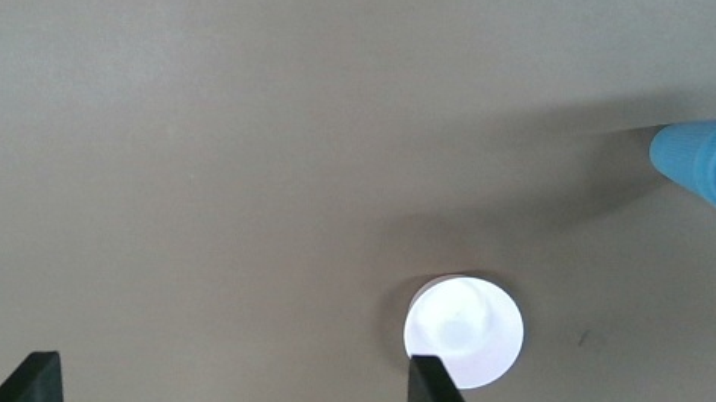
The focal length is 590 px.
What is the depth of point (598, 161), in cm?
59.7
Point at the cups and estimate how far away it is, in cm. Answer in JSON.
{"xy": [707, 161], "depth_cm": 48.8}
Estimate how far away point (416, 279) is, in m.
0.63
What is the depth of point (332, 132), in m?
0.61
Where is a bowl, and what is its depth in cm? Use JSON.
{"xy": [464, 332], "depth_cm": 62.8}
